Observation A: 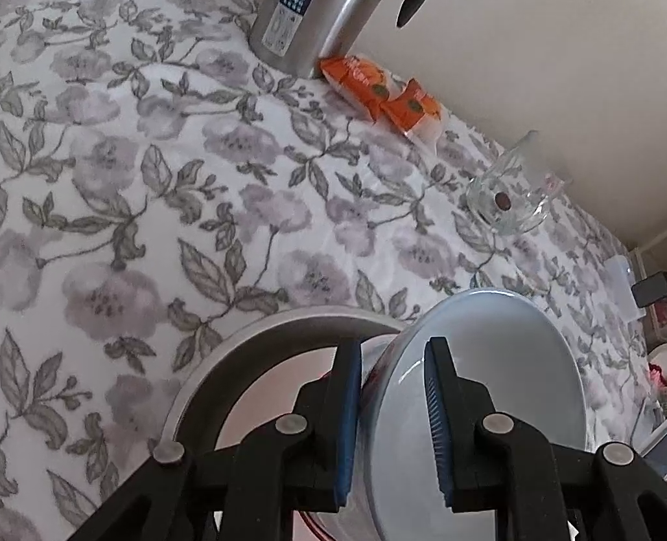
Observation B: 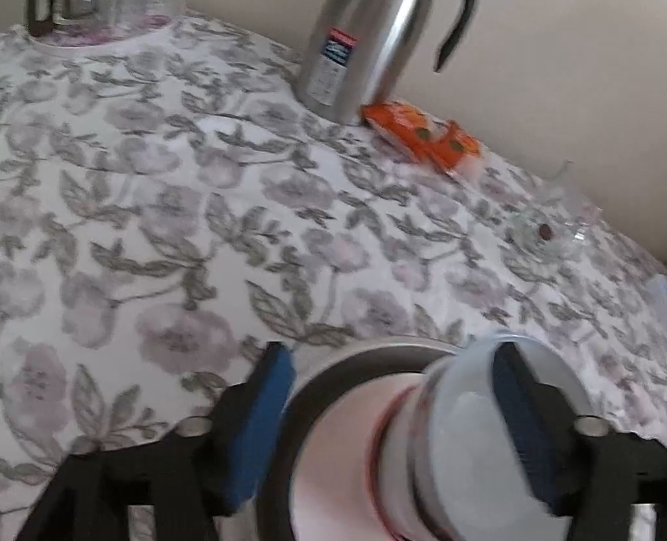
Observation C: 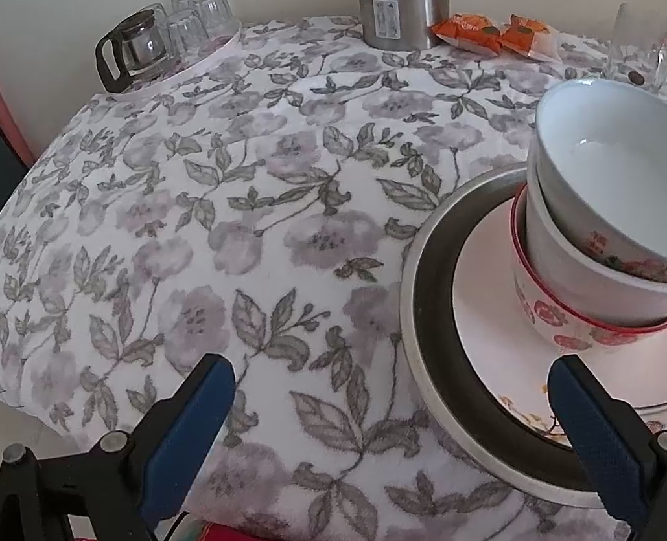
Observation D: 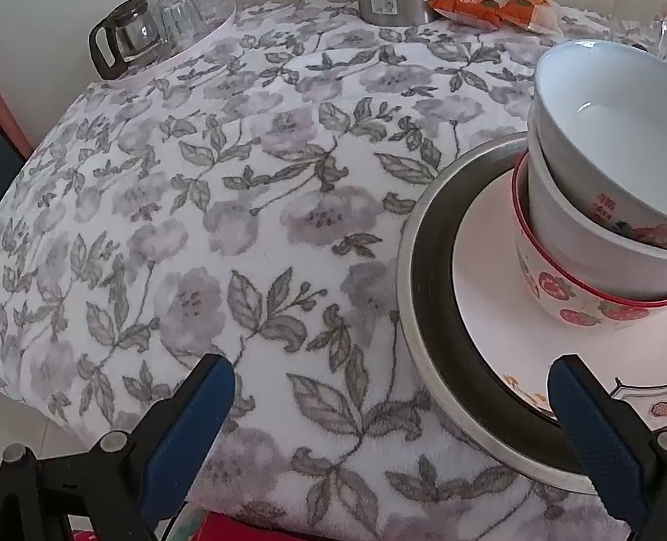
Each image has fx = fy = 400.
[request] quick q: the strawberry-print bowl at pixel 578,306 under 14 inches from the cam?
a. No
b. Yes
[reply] b
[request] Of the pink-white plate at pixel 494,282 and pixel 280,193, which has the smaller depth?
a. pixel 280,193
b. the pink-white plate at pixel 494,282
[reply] b
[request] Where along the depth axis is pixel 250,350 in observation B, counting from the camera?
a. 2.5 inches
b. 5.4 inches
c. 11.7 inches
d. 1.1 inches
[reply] c
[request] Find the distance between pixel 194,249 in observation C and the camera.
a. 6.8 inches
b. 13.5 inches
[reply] b
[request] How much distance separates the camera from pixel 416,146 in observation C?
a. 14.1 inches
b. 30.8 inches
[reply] a
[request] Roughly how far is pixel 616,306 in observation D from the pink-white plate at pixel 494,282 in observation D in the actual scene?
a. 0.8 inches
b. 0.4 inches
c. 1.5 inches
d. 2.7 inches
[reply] d
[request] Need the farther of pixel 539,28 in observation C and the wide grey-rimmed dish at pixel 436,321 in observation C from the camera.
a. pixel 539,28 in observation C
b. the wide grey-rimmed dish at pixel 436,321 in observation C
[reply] a
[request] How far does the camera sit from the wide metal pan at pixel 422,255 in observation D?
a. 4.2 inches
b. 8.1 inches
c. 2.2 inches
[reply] b
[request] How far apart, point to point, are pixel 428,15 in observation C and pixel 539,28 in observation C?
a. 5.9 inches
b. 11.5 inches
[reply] a
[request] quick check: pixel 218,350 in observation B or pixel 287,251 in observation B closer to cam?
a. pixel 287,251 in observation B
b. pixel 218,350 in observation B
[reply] b
